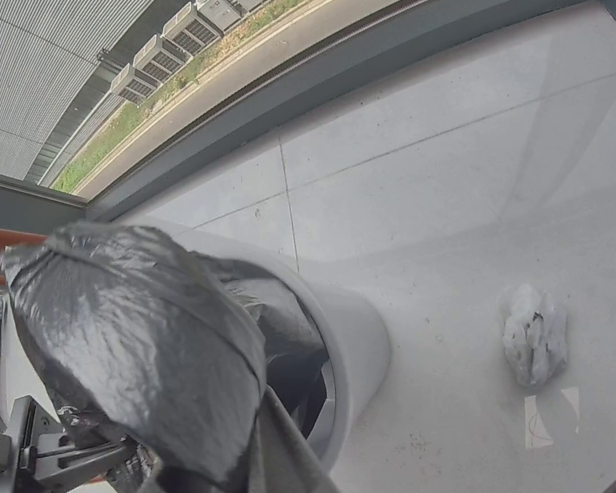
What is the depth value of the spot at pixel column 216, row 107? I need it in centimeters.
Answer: Approximately 57.1 centimeters.
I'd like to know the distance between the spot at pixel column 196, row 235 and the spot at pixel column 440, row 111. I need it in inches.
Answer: Best guess: 20.4 inches.
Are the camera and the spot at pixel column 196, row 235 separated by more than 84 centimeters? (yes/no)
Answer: no
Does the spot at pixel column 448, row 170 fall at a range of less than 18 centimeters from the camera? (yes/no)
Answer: no
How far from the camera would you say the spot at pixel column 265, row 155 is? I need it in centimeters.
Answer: It's roughly 55.3 centimeters from the lens.
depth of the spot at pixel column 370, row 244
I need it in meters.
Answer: Somewhere near 0.440 meters.
